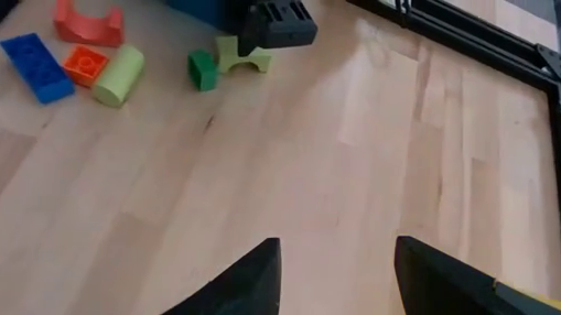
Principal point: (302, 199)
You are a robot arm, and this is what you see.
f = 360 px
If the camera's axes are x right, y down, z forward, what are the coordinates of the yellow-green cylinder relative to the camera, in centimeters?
(-18.2, -12.2, 35.1)

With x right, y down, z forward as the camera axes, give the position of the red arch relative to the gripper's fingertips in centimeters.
(-23.0, -20.5, 26.1)

